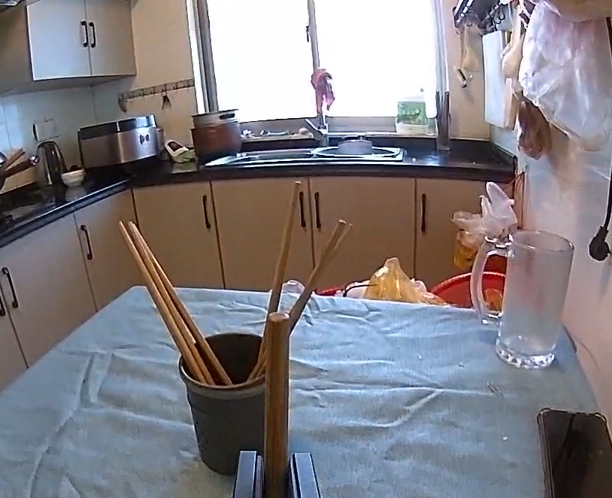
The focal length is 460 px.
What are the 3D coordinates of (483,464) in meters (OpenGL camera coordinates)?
(0.163, -0.183, -0.358)

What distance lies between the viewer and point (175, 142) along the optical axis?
218.8 centimetres

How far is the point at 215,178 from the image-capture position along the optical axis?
1.68m

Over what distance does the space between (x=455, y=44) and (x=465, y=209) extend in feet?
2.72

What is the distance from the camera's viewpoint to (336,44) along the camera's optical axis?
2.02m

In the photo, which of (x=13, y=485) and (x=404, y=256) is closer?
(x=13, y=485)

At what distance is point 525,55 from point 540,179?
0.52 meters

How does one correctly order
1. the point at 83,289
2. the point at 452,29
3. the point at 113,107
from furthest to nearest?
1. the point at 113,107
2. the point at 452,29
3. the point at 83,289

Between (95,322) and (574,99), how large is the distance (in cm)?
83.6

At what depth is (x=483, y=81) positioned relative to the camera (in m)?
1.73

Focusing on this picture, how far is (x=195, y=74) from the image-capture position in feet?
6.92

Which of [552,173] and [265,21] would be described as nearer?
[552,173]

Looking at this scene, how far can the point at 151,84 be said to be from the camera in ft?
7.09

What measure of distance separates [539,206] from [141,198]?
1.42 meters

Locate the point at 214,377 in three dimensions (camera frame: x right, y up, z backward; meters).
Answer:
(-0.077, -0.107, -0.372)

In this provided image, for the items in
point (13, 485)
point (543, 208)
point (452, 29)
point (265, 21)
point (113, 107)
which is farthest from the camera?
point (113, 107)

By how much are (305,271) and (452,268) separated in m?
0.54

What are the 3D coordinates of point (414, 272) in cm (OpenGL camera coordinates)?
(38.5, -7.5, -161.4)

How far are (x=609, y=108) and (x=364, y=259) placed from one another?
1126mm

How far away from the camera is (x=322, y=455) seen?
1.251 feet

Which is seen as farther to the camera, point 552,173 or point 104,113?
point 104,113

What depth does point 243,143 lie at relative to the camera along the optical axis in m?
2.17

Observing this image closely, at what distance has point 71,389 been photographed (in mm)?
481
